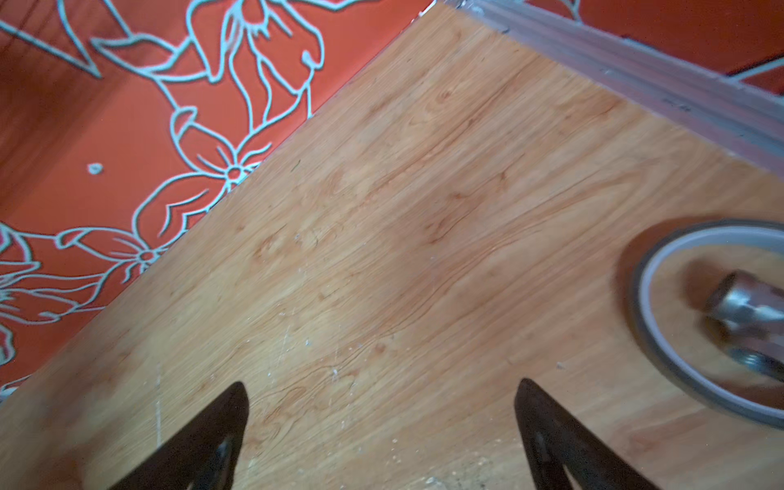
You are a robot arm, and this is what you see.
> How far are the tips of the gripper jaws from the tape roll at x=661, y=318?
About 0.166 metres
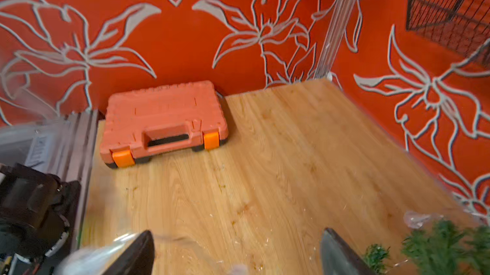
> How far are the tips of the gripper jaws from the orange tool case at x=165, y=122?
About 0.435 metres
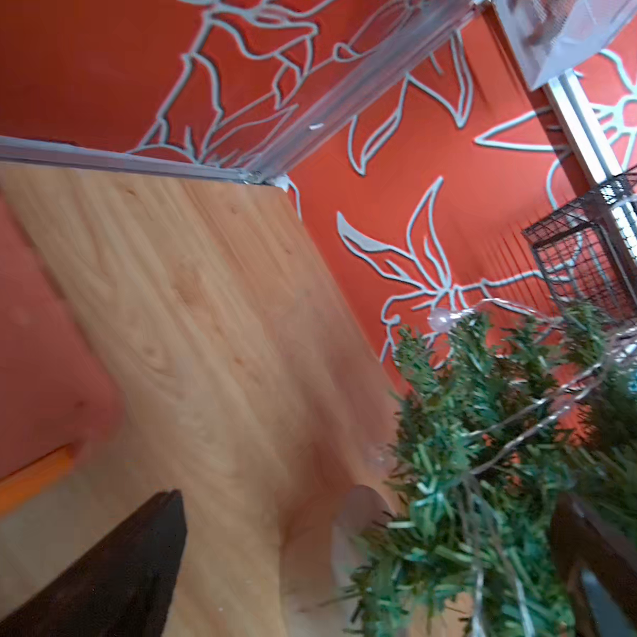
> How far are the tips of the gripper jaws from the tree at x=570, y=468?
About 0.134 metres
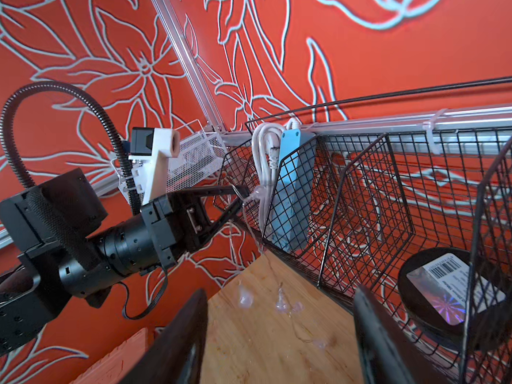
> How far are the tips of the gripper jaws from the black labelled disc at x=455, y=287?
About 0.187 metres
